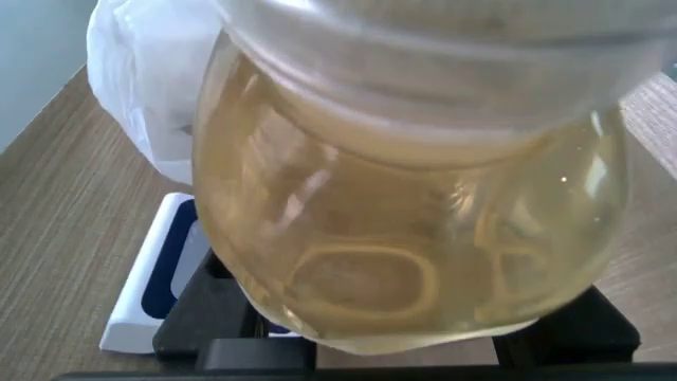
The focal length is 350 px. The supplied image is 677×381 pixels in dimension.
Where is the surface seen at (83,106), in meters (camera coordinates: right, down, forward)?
(-0.229, -0.074, 0.309)

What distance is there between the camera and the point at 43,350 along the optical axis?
19.4 cm

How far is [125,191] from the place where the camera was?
0.278 meters

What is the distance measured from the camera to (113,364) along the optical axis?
206 millimetres

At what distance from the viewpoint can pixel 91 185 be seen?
0.267 meters

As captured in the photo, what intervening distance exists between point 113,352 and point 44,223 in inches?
4.01

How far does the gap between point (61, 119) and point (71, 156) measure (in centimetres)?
4.2

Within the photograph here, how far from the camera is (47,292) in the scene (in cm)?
21.1

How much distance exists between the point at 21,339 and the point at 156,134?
0.145m

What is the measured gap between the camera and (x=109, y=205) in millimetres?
265

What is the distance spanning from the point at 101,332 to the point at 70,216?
0.089m

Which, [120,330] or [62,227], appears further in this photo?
[62,227]

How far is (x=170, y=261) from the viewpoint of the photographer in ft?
0.670

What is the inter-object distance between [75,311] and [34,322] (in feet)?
0.062

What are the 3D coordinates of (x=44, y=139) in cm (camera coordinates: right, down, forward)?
(-23.2, -3.9, 27.2)

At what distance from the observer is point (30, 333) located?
196 mm

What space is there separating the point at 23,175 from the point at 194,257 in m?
0.151

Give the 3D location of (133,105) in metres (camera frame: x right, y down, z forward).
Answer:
(-0.154, -0.063, 0.260)

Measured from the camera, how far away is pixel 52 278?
21.7 cm
